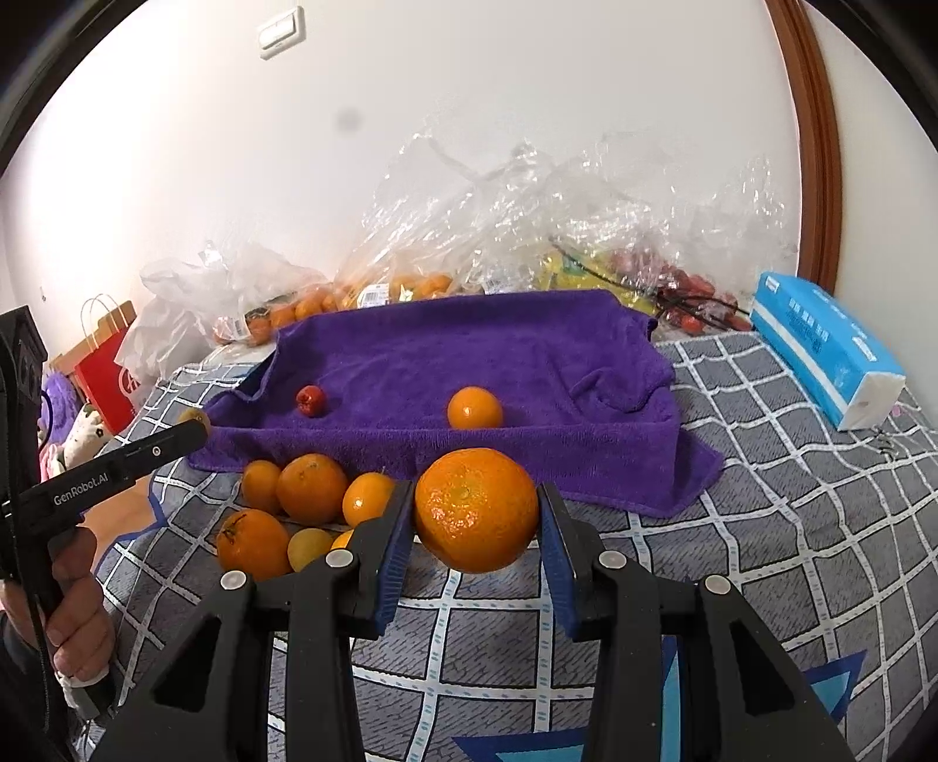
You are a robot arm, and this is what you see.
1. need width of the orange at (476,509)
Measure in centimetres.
3.8
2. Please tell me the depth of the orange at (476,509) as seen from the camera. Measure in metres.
0.100
